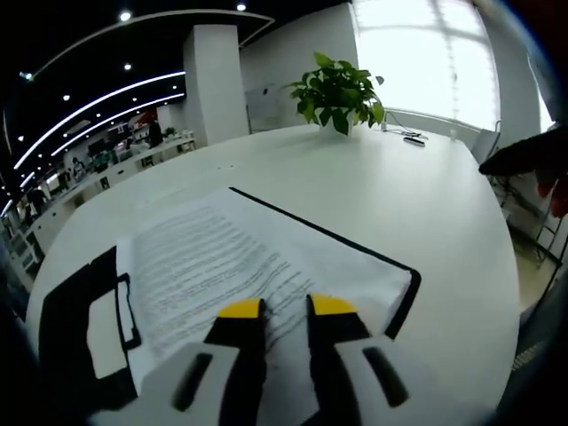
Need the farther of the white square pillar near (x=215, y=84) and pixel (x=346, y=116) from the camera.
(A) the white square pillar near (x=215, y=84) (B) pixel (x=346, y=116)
A
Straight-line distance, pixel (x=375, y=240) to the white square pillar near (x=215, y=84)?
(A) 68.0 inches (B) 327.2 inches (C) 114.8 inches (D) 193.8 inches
C
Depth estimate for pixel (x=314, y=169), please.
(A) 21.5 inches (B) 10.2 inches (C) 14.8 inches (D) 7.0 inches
C
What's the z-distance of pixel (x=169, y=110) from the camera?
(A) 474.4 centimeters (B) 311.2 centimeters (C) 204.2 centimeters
A
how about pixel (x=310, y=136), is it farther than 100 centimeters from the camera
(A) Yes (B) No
B
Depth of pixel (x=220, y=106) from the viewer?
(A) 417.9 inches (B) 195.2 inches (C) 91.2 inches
C
